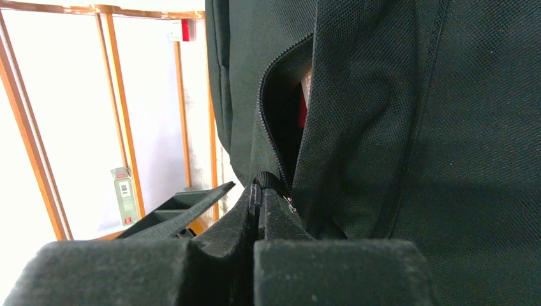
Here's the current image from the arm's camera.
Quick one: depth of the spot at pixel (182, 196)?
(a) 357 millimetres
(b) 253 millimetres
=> (b)
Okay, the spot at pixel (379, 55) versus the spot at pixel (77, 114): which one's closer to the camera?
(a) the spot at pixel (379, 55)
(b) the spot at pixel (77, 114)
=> (a)
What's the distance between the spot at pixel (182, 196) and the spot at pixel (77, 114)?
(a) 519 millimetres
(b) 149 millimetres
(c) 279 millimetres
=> (a)
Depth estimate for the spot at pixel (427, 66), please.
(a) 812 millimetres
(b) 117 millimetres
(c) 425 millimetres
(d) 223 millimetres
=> (b)
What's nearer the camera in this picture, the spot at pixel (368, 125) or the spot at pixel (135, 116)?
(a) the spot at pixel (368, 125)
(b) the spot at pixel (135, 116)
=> (a)
